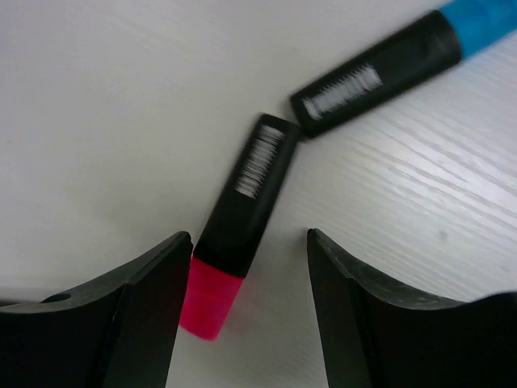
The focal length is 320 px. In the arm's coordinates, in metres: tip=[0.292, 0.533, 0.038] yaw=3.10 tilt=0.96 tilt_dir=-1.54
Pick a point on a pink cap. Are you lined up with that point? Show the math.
Pink cap: pixel (212, 288)
Going straight down, the gripper lands at: (248, 237)
Gap right in the picture ≈ -0.015 m
Gap up in the picture ≈ -0.022 m
Picture right, in the arm's axes = (cos(yaw), sin(yaw)) = (cos(3.10), sin(3.10)) = (-0.999, 0.042)
Picture up, in the arm's axes = (-sin(yaw), cos(yaw)) = (-0.042, -0.999)
Move = gap right × picture right + gap up × picture up = -0.015 × (-0.999, 0.042) + (-0.022) × (-0.042, -0.999) = (0.016, 0.021) m
New position = tip + move = (0.292, 0.533) + (0.016, 0.021) = (0.308, 0.554) m
Length of the move = √(0.016² + 0.021²) = 0.026 m
Lined up (within 0.02 m)? 0.026 ≥ 0.02, so no
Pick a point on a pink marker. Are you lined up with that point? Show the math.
Pink marker: pixel (224, 250)
Going straight down, the gripper lands at: (248, 237)
Gap right in the picture ≈ -0.009 m
Gap up in the picture ≈ -0.004 m
Picture right, in the arm's axes = (cos(yaw), sin(yaw)) = (cos(3.10), sin(3.10)) = (-0.999, 0.042)
Picture up, in the arm's axes = (-sin(yaw), cos(yaw)) = (-0.042, -0.999)
Move = gap right × picture right + gap up × picture up = -0.009 × (-0.999, 0.042) + (-0.004) × (-0.042, -0.999) = (0.009, 0.004) m
New position = tip + move = (0.292, 0.533) + (0.009, 0.004) = (0.301, 0.537) m
Length of the move = √(0.009² + 0.004²) = 0.010 m
Lined up (within 0.02 m)? 0.010 < 0.02, so yes
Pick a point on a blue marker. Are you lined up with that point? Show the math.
Blue marker: pixel (455, 31)
Going straight down, the gripper lands at: (248, 237)
Gap right in the picture ≈ 0.087 m
Gap up in the picture ≈ 0.082 m
Picture right, in the arm's axes = (cos(yaw), sin(yaw)) = (cos(3.10), sin(3.10)) = (-0.999, 0.042)
Picture up, in the arm's axes = (-sin(yaw), cos(yaw)) = (-0.042, -0.999)
Move = gap right × picture right + gap up × picture up = 0.087 × (-0.999, 0.042) + 0.082 × (-0.042, -0.999) = (-0.090, -0.078) m
New position = tip + move = (0.292, 0.533) + (-0.090, -0.078) = (0.202, 0.455) m
Length of the move = √((-0.090)² + (-0.078)²) = 0.119 m
Lined up (within 0.02 m)? 0.119 ≥ 0.02, so no
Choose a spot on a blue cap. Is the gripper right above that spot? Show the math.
Blue cap: pixel (481, 22)
Going straight down, the gripper lands at: (248, 237)
Gap right in the picture ≈ 0.097 m
Gap up in the picture ≈ 0.085 m
Picture right, in the arm's axes = (cos(yaw), sin(yaw)) = (cos(3.10), sin(3.10)) = (-0.999, 0.042)
Picture up, in the arm's axes = (-sin(yaw), cos(yaw)) = (-0.042, -0.999)
Move = gap right × picture right + gap up × picture up = 0.097 × (-0.999, 0.042) + 0.085 × (-0.042, -0.999) = (-0.100, -0.081) m
New position = tip + move = (0.292, 0.533) + (-0.100, -0.081) = (0.192, 0.452) m
Length of the move = √((-0.100)² + (-0.081)²) = 0.129 m
Lined up (within 0.02 m)? 0.129 ≥ 0.02, so no
